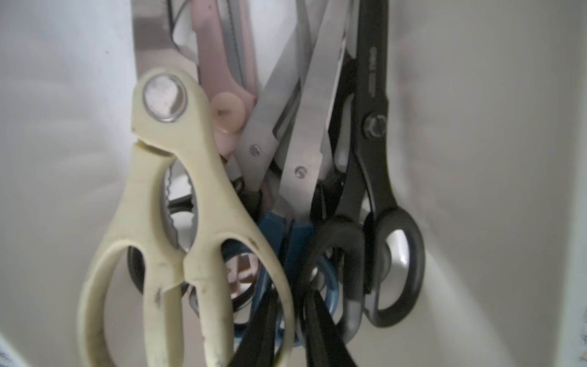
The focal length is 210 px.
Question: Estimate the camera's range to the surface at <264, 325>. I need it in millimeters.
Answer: 70 mm

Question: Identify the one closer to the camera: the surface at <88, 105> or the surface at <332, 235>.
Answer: the surface at <332, 235>

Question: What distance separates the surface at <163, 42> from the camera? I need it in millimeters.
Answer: 79 mm

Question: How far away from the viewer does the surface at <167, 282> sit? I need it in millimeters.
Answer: 76 mm

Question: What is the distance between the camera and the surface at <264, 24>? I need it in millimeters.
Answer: 90 mm

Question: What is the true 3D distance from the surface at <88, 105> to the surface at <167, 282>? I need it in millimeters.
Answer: 98 mm

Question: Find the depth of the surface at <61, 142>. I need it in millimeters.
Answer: 90 mm

